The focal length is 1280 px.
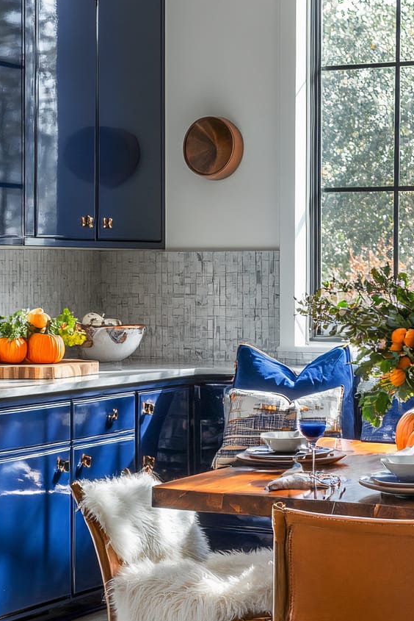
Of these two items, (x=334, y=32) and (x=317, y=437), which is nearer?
(x=317, y=437)

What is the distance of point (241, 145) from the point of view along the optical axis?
5.83m

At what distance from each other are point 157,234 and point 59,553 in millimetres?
1778

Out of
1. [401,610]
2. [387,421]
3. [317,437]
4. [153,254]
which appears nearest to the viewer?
[401,610]

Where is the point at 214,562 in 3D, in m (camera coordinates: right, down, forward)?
(0.02, 0.73, 3.71)

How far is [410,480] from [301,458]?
50 cm

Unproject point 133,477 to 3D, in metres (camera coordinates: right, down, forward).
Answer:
(-0.21, 0.47, 3.65)

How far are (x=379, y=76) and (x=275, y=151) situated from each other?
56cm

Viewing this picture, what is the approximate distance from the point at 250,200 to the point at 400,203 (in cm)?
70

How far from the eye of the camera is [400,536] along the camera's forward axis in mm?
2484

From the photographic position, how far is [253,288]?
5836 millimetres

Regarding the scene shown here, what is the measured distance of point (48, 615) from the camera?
4.78m

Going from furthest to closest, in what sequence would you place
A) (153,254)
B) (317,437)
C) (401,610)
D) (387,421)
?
(153,254) → (387,421) → (317,437) → (401,610)

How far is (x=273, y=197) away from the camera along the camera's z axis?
5.78m

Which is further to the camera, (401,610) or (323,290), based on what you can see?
(323,290)

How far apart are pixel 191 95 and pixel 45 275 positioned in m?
1.08

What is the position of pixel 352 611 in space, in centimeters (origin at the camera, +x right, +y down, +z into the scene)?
(29, 60, 260)

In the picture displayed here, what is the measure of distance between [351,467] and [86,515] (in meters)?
0.73

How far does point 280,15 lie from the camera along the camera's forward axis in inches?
225

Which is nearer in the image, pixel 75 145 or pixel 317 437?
pixel 317 437

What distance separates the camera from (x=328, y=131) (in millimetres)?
5734

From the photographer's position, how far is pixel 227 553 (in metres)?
4.78

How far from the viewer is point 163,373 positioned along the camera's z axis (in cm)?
534
